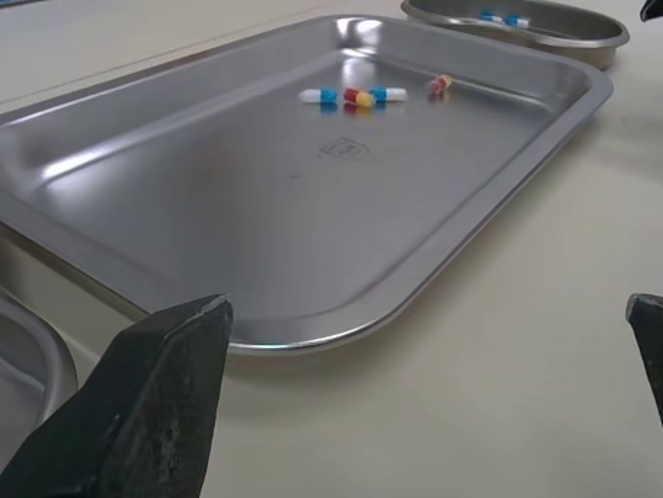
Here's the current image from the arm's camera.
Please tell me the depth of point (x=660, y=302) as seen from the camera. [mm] 89
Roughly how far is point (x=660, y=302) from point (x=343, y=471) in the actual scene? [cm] 8.2
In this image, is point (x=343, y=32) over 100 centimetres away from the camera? Nope.
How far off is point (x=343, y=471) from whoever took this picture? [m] 0.136
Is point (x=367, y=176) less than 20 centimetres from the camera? Nope.
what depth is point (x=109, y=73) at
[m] 0.372
